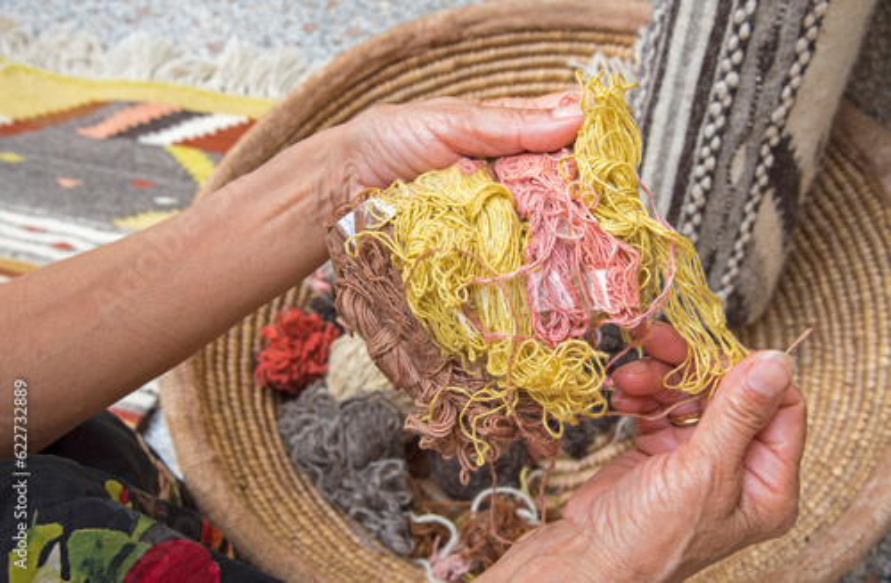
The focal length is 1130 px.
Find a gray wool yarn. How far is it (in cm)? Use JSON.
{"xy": [353, 459], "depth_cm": 74.4}
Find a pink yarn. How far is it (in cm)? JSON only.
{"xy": [569, 254], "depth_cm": 52.3}
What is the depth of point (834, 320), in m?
0.787
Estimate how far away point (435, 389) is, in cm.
55.4
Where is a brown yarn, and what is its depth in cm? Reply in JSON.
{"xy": [421, 357], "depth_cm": 55.8}
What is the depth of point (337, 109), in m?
0.863
